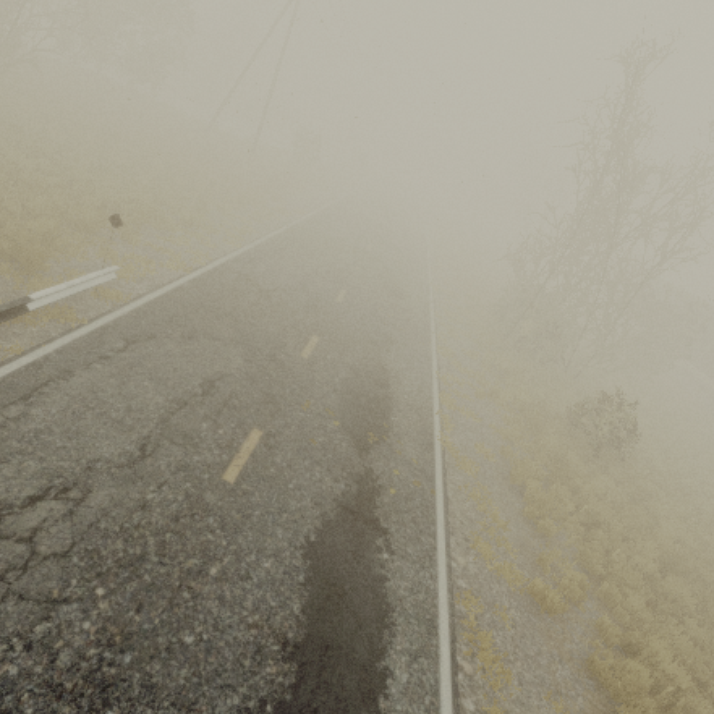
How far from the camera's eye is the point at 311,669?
5615mm

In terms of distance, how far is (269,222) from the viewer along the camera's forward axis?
22.8 metres

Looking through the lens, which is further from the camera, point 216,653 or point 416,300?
point 416,300

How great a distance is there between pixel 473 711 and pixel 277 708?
2.76m

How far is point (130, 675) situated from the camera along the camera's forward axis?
183 inches

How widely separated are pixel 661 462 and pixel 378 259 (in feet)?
47.3

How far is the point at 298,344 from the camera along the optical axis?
12.6 meters

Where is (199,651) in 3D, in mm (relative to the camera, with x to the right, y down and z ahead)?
(-1602, 2996, 5163)

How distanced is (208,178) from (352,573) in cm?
2078

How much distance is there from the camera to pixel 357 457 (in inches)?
379

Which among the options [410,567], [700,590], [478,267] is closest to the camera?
[410,567]

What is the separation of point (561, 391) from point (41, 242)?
708 inches

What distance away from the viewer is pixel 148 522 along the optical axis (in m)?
6.19

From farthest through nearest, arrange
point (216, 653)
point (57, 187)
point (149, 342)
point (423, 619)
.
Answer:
point (57, 187)
point (149, 342)
point (423, 619)
point (216, 653)

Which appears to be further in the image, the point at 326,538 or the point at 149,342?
the point at 149,342

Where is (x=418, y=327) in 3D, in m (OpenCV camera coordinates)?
(2.20, -1.05, 18.87)

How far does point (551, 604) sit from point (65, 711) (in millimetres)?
7409

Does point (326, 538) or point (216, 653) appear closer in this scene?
point (216, 653)

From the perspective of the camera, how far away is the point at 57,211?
1244 centimetres

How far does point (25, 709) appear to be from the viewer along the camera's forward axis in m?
4.08
